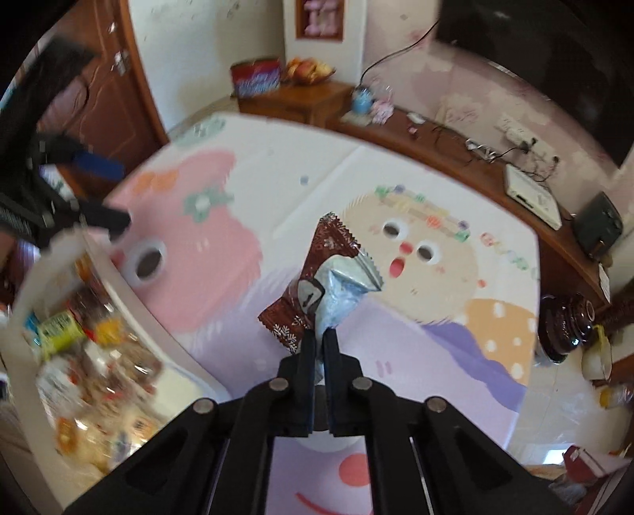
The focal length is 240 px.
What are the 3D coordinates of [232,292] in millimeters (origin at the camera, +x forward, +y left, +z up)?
(220, 82, -19)

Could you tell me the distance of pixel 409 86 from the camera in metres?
0.899

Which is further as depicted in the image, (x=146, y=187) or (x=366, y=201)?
(x=146, y=187)

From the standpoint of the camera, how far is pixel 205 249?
0.243m

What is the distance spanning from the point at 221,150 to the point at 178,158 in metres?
0.086

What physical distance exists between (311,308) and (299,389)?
44 mm

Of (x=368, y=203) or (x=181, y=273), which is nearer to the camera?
(x=181, y=273)

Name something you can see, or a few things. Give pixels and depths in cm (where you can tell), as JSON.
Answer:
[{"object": "cartoon tablecloth", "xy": [455, 317], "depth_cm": 20.6}, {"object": "brown snack packet", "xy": [317, 285], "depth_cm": 11.4}, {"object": "white box", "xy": [122, 292]}]

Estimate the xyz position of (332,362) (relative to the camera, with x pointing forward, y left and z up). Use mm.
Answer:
(95, -6, -37)

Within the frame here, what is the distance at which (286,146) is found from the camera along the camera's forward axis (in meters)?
0.331

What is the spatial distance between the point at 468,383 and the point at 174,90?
237.9 centimetres

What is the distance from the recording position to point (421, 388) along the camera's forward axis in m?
0.177

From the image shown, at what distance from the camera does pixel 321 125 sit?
929 millimetres

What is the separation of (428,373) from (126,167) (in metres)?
2.337

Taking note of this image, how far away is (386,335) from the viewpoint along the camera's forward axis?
0.201 metres

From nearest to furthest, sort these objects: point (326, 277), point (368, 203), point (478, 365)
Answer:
1. point (326, 277)
2. point (478, 365)
3. point (368, 203)

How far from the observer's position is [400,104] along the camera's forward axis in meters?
1.016

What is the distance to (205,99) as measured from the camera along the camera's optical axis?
1623 mm
